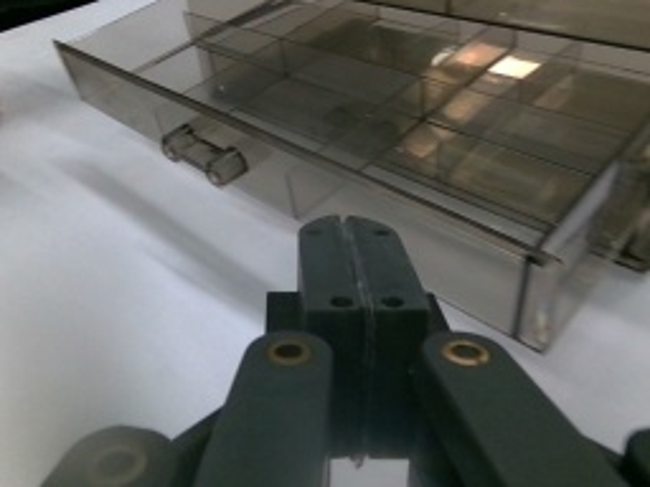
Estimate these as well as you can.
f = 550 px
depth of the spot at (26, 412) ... 0.163 m
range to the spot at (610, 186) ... 0.115 m
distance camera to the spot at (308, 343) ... 0.072 m
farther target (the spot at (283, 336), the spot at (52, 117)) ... The spot at (52, 117)
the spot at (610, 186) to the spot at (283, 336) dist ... 0.079 m
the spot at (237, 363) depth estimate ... 0.171 m
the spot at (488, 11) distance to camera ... 0.167 m
